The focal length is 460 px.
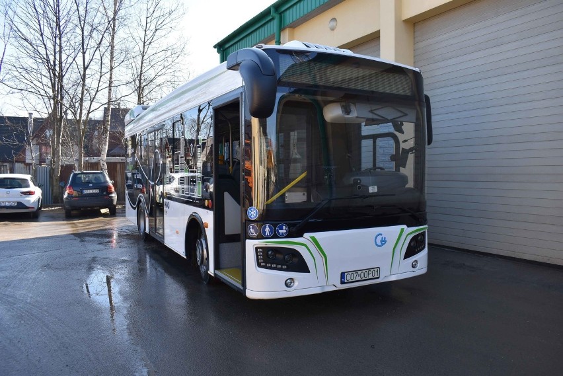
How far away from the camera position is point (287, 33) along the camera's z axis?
13.7m

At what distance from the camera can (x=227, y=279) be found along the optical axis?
5434mm

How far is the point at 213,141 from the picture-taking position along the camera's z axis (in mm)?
5863

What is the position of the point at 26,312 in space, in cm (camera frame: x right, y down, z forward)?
(-303, 148, 542)

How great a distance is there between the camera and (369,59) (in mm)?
5203

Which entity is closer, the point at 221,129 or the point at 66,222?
the point at 221,129

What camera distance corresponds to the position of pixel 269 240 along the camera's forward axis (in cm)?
461

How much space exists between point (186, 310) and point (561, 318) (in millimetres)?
4342

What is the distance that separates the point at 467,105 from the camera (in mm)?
8781

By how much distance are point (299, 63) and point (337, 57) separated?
1.67ft

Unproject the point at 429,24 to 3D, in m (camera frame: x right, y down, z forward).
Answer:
(3.09, -3.43, 9.55)

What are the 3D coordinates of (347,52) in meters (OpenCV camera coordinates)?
(0.77, -1.56, 5.27)

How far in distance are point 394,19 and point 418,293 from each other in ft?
19.9

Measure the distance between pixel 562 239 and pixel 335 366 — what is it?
5.34 m

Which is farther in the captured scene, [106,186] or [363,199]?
[106,186]

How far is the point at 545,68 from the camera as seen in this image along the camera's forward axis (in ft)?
24.7

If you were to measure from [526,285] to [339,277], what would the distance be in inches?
134

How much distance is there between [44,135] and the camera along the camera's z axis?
33.2 m

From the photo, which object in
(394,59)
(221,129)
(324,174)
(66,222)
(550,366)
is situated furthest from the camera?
(66,222)

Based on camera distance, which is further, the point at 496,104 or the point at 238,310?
the point at 496,104

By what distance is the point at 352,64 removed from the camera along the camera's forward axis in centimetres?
509

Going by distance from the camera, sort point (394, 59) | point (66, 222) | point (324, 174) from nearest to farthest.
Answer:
point (324, 174)
point (394, 59)
point (66, 222)

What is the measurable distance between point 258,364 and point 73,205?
46.1 feet
